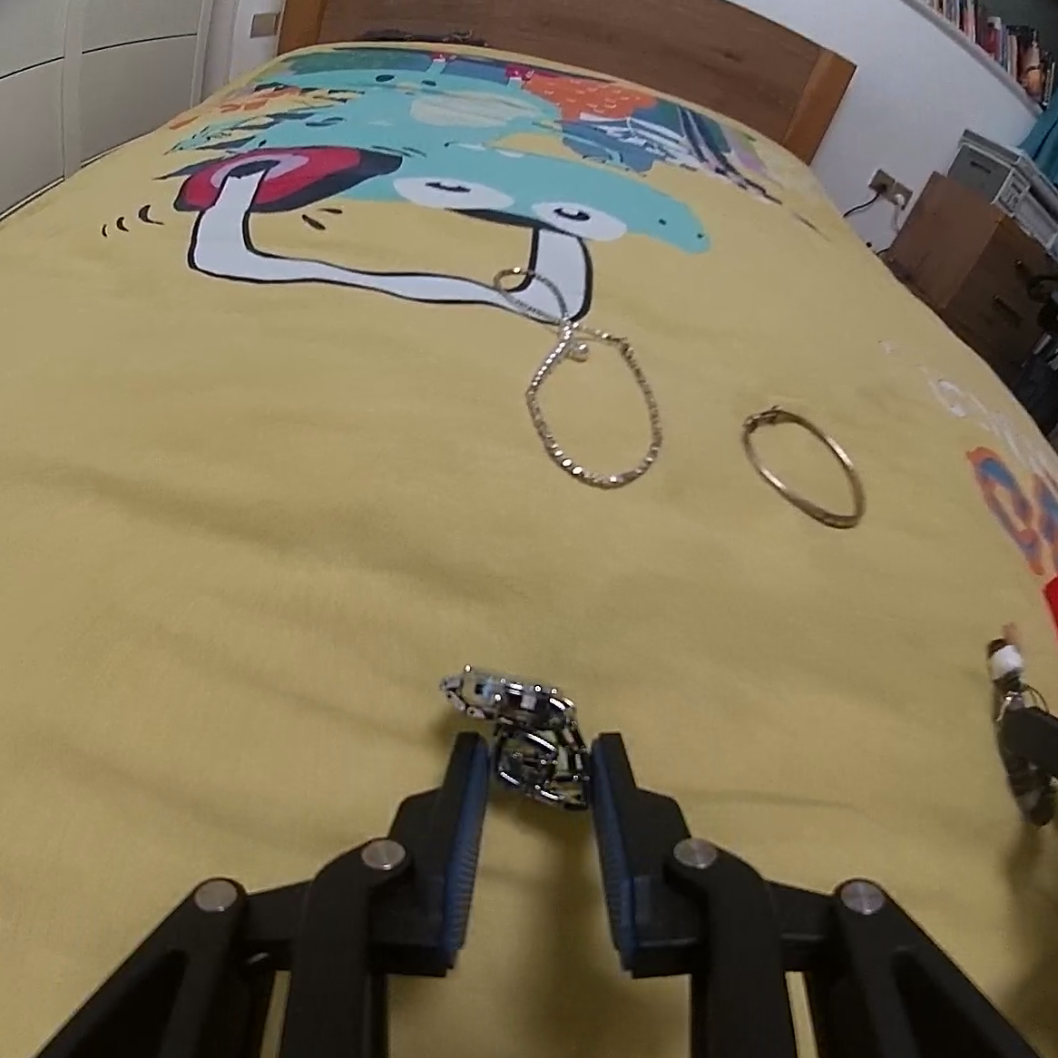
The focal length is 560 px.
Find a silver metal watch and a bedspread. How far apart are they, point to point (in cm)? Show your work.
Silver metal watch: at (521, 718), depth ≈ 11.9 cm
Bedspread: at (185, 536), depth ≈ 13.9 cm
Gap in the image plane ≈ 10.9 cm
Depth gap = 13.9 − 11.9 = 2.0 cm
Straight-line distance = √(gap in the image plane² + depth gap²) = √(10.9² + 2.0²) = 11.1 cm
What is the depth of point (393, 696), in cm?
13.3
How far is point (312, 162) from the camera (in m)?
0.321
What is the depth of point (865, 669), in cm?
17.2
